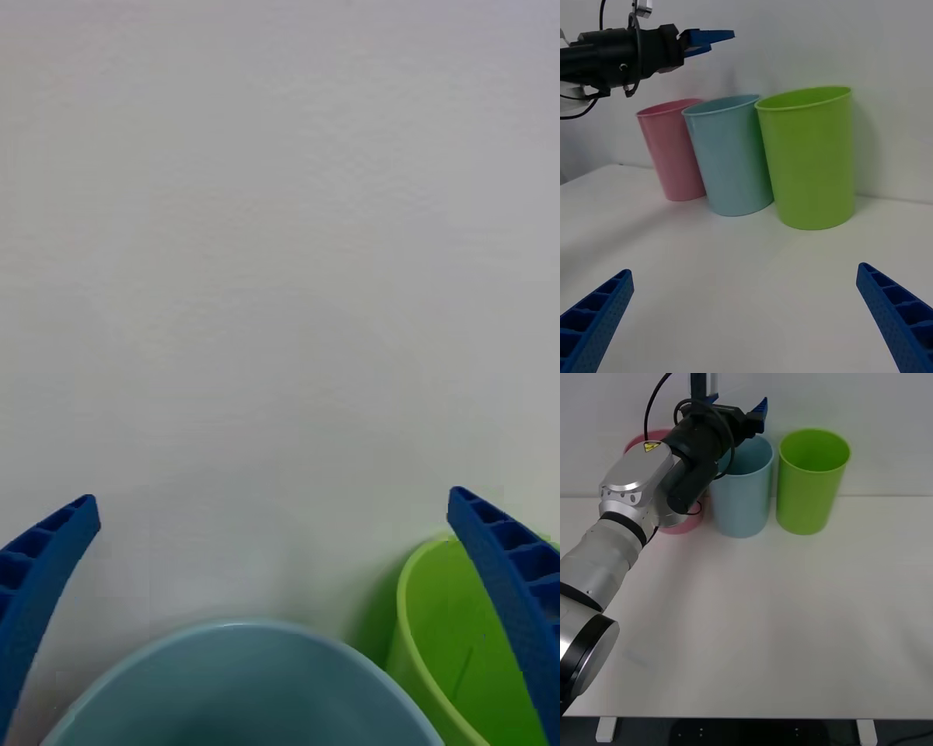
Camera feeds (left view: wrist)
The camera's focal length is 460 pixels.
### Guess how far the lime green bin at <449, 635> is from the lens. No need to be exact.
322mm

### Guess how far the point at <125, 586> is from the lens. No need to be exact.
211mm

### Guess how far the point at <249, 567> is from the lens. No need to be exact.
238mm

